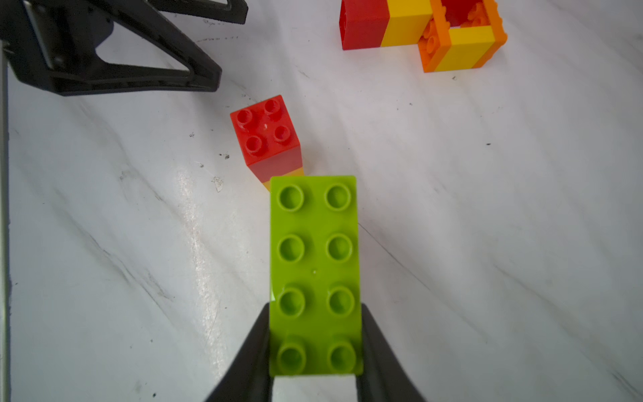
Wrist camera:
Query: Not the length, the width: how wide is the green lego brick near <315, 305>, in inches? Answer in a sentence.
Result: The physical width of the green lego brick near <315, 305> comes out to 1.2 inches.
